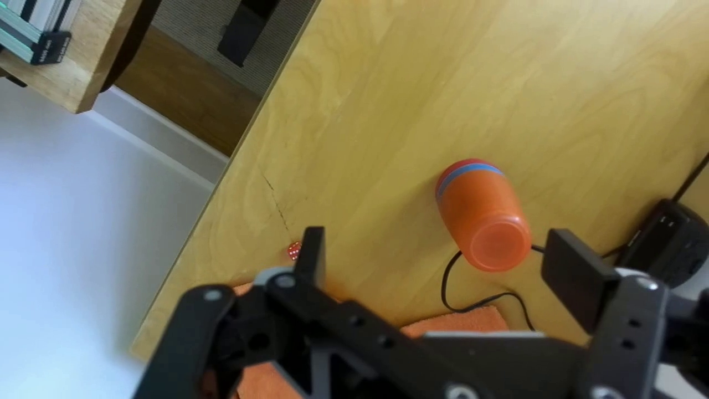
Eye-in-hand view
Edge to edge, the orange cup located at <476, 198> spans 64 millimeters.
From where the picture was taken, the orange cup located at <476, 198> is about 347 millimeters away.
